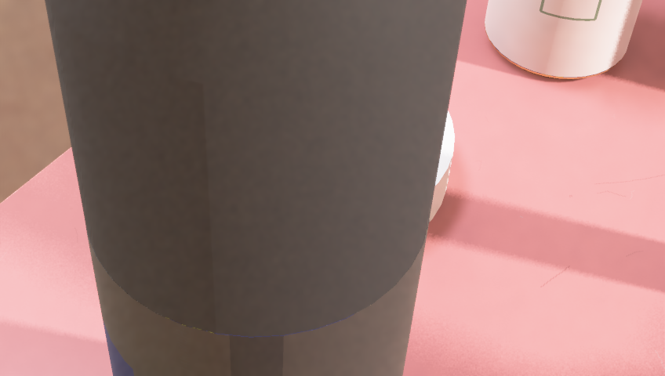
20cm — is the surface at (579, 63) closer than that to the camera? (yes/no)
No.
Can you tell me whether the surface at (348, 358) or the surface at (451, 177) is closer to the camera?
It looks like the surface at (348, 358) is nearer.
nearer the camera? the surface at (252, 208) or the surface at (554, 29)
Should be the surface at (252, 208).
